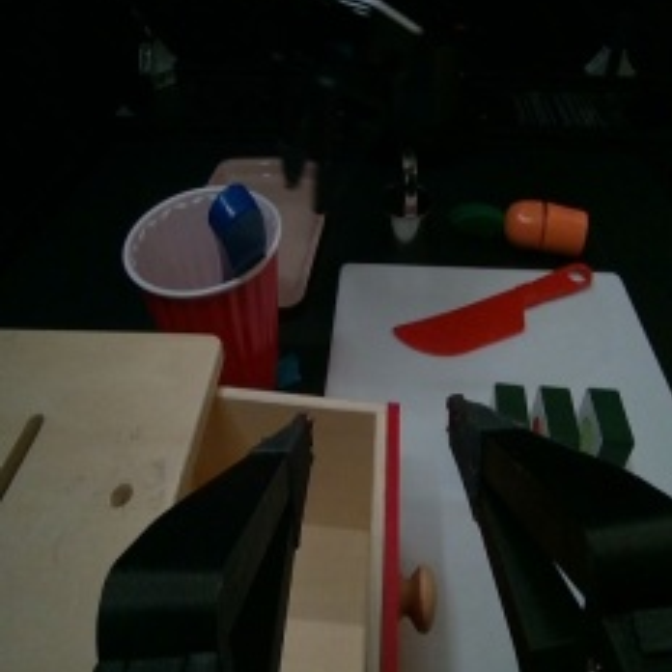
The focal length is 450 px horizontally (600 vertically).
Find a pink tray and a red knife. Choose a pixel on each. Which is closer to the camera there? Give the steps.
Pink tray: at (302, 224), depth ≈ 46.6 cm
Red knife: at (496, 317), depth ≈ 37.7 cm
Comparison: 37.7 < 46.6
Closer to the camera: red knife
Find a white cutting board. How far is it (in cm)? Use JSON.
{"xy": [467, 667], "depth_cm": 23.0}
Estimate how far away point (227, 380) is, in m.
0.28
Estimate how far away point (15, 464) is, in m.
0.18
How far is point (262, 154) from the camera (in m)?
0.56
